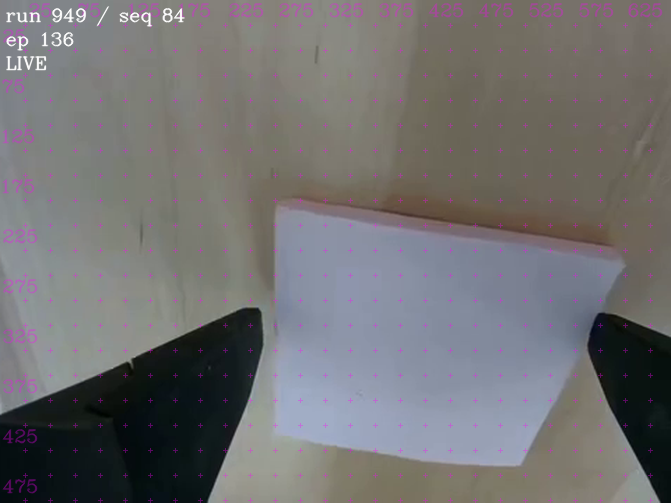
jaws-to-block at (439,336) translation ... right by 0.4 centimetres; down by 0.3 centimetres; forward by 0.5 centimetres
